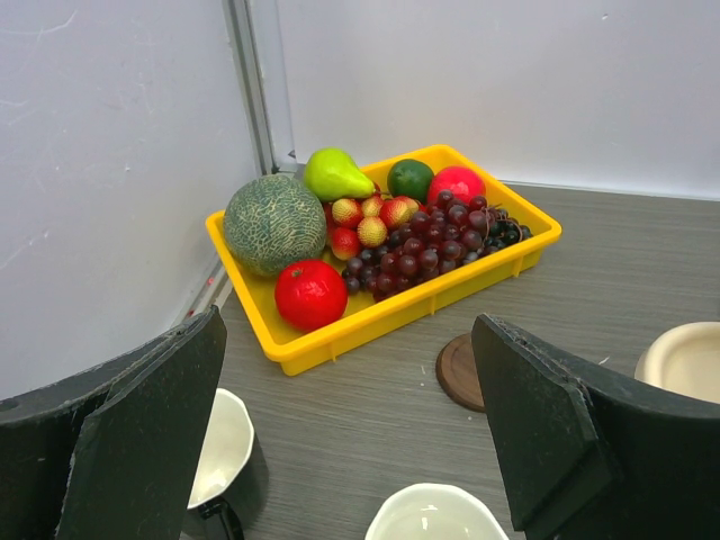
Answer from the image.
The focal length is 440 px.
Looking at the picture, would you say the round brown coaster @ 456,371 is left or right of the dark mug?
right
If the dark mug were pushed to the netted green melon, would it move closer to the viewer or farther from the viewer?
farther
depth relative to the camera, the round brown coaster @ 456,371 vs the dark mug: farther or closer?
farther
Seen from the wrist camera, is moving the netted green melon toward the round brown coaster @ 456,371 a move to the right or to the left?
right
